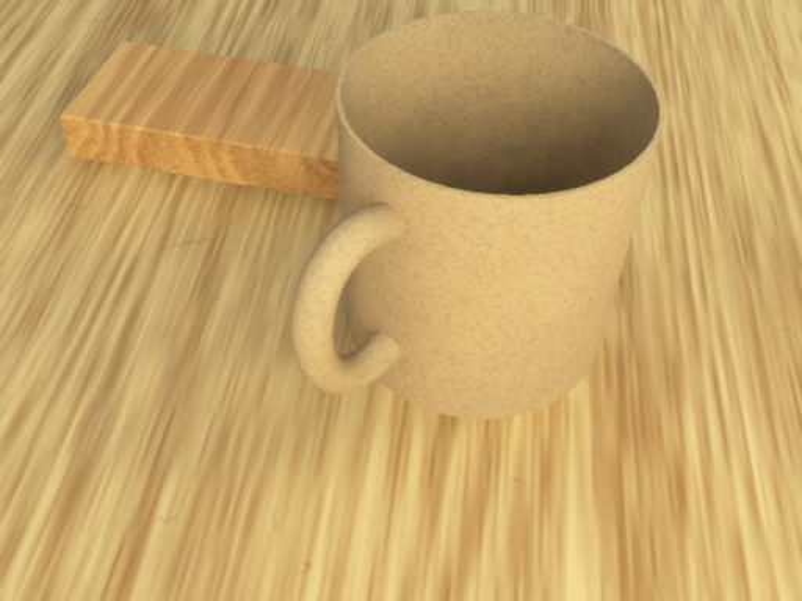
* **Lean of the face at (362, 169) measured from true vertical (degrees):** 1°
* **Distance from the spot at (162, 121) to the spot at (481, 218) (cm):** 16.0 cm
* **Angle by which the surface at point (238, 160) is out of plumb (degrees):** 0°
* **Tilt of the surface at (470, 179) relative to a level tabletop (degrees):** 89°
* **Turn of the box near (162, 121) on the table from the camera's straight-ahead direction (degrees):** 78°
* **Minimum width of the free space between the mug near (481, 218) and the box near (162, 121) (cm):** 2.7 cm
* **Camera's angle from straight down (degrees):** 44°
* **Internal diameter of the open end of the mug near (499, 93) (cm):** 7.7 cm
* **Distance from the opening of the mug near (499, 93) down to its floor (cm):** 7.7 cm
